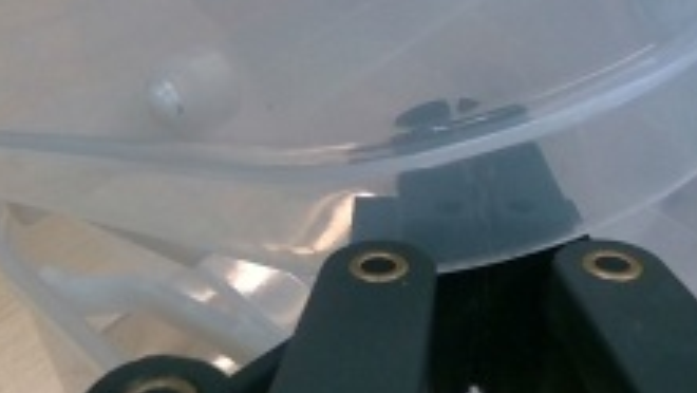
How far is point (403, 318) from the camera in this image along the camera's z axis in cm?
7.1

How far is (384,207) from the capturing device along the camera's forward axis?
9.3 centimetres

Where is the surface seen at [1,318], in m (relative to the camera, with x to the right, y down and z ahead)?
(-0.133, 0.047, 0.276)

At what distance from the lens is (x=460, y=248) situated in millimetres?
89

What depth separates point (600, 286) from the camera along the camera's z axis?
0.073 m

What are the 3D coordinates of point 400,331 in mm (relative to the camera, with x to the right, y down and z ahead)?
(5, 13, 69)

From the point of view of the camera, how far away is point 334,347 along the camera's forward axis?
67mm

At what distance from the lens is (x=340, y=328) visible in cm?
7.0

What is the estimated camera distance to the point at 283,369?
64 millimetres

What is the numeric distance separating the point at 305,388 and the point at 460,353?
3.2cm

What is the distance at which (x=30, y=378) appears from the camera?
0.856 feet

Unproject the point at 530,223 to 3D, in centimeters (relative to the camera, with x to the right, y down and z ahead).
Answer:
(2.4, 0.3, 8.8)

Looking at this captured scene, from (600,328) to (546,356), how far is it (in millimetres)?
17

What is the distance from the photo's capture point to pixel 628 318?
68mm
